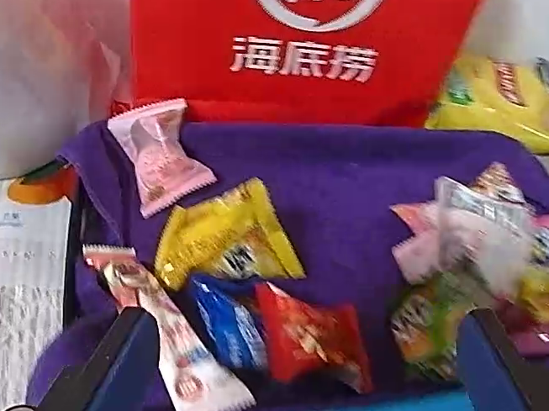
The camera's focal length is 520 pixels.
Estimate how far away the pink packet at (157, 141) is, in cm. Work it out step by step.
Real span ≈ 6.5 cm
Endpoints: (144, 107), (179, 199)
Span in pixels = √((179 - 144)² + (199 - 107)²) = 98 px
Distance from the camera = focal length · real span / span in pixels = 520 · 6.5 / 98 = 34.5 cm
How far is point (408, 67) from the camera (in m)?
0.352
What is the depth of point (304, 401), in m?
0.248
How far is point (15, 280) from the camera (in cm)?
27.4
